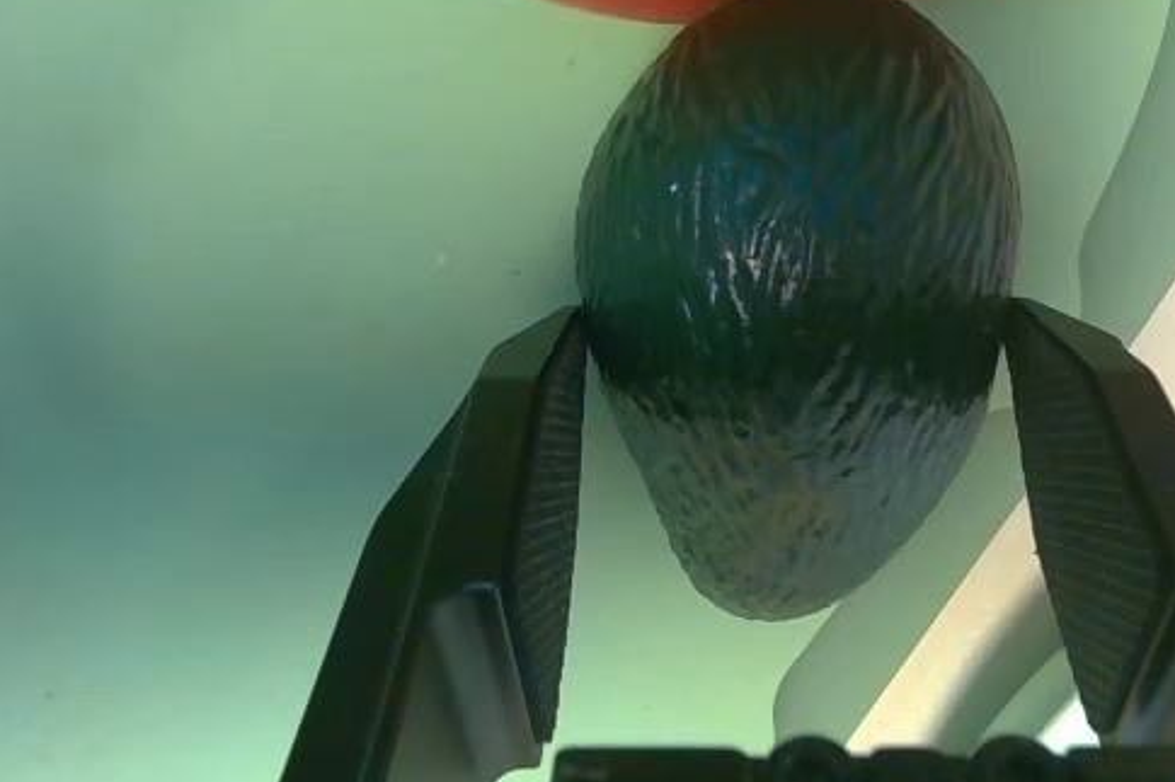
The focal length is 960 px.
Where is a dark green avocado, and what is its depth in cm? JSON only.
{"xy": [800, 199], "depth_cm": 10.2}
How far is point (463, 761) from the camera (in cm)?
8.2
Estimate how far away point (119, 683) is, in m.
0.134
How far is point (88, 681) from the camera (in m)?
0.132
